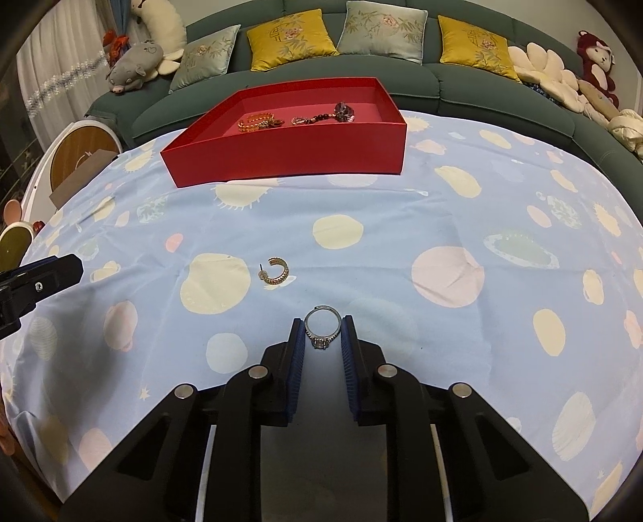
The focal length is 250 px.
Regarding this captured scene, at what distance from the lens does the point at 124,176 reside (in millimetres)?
311

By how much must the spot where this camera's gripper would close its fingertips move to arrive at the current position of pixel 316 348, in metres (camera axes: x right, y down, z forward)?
(-0.004, 0.009, -0.008)

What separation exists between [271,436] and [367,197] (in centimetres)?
17.4

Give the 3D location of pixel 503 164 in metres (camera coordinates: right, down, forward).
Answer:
(0.213, -0.113, 0.216)

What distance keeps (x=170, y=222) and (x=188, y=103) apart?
969 mm

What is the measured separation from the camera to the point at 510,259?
139 mm

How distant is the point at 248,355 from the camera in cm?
12.2

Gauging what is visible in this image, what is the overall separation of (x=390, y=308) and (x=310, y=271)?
2.09 inches

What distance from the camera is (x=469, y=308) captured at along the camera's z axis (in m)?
0.123

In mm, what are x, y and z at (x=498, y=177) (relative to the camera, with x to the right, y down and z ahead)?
(185, -87, 200)

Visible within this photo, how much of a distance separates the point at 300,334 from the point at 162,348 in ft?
0.309

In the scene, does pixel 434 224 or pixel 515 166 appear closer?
pixel 434 224

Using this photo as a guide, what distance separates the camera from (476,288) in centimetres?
12.9

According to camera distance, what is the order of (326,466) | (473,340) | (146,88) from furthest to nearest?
(146,88)
(473,340)
(326,466)

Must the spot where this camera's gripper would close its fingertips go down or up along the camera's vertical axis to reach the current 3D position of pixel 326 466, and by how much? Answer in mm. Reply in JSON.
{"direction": "down", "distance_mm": 57}

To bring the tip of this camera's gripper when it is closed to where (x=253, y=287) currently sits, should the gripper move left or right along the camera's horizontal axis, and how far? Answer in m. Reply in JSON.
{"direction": "left", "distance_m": 0.043}

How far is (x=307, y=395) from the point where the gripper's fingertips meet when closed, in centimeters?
3.7

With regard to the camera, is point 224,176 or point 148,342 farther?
point 224,176

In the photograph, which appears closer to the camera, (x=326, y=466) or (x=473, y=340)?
(x=326, y=466)

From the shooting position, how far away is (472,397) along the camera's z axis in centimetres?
6.0

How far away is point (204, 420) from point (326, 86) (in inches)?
17.29

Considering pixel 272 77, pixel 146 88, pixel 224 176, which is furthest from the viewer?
pixel 146 88

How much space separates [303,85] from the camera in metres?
0.337

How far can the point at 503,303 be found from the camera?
120mm

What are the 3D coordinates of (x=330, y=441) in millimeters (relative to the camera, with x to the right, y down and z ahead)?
(4, 83, 91)

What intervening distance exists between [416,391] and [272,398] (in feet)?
0.151

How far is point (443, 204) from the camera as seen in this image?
6.98 inches
